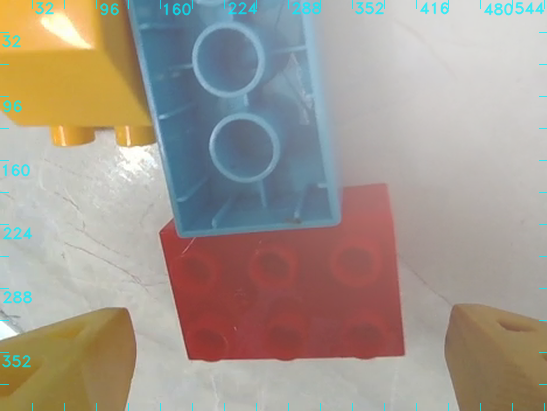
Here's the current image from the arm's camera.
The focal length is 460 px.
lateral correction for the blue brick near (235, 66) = Left
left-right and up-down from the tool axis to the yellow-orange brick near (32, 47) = 2 inches left, 2 inches up
